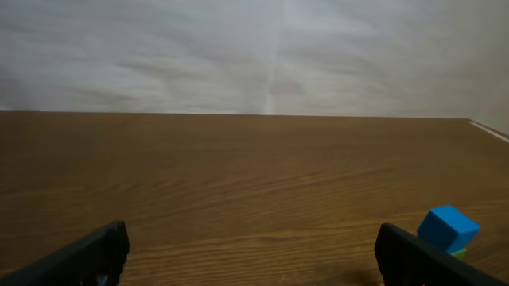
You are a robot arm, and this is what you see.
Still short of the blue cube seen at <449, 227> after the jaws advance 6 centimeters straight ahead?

Yes

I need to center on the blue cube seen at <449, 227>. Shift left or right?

right

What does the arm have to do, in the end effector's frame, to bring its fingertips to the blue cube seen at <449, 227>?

Right 16.8 centimeters, then down 9.0 centimeters, then forward 10.7 centimeters

